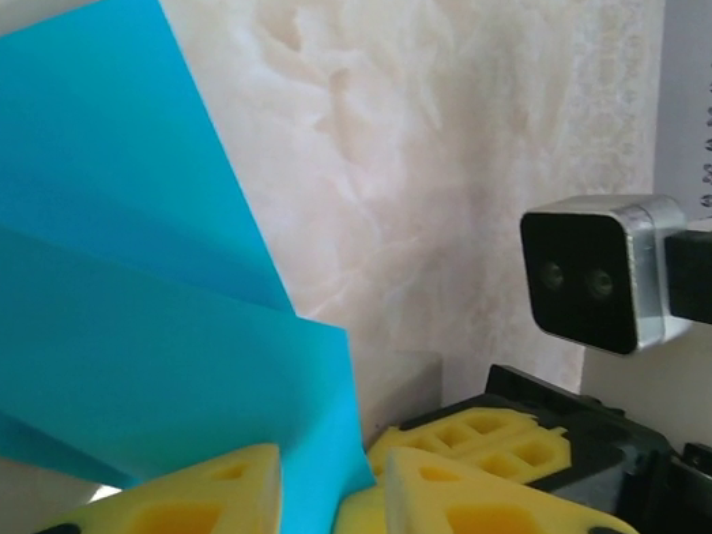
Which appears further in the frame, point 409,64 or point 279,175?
point 409,64

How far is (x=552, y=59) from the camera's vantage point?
10.52 inches

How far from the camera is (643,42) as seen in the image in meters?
0.457

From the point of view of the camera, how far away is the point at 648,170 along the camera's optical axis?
0.532 meters

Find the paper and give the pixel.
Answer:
(108, 285)

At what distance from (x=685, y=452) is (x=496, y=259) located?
0.110m

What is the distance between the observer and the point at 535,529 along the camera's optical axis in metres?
0.066

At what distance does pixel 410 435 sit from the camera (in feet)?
0.446

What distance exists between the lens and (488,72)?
0.676 feet

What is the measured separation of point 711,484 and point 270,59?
0.136 m

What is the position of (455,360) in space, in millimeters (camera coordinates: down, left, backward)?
(35, -37, -203)

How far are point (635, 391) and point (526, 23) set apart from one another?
0.166 meters

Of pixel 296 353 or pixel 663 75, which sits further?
pixel 663 75

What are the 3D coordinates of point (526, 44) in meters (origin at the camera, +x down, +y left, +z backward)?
(-0.096, -0.074, -0.236)

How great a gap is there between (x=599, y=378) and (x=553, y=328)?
0.023 meters

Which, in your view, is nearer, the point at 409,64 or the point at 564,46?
the point at 409,64

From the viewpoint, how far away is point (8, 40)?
2.79 inches

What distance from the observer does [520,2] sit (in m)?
0.228
